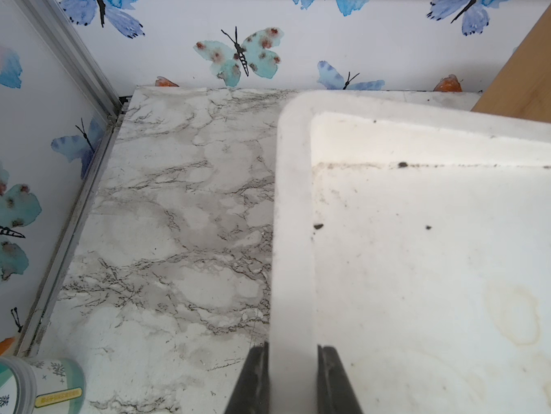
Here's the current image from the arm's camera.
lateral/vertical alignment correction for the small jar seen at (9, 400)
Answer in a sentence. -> Before approaching the small jar seen at (9, 400), the arm must first move 238 millimeters left and 159 millimeters down.
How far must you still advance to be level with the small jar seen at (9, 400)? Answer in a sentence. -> The approach-axis offset between the TCP and the small jar seen at (9, 400) is 74 millimeters.
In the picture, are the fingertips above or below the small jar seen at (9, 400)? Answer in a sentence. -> In the picture, the fingertips are above the small jar seen at (9, 400).
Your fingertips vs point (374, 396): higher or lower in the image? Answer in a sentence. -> In the image, the fingertips appear higher than point (374, 396).
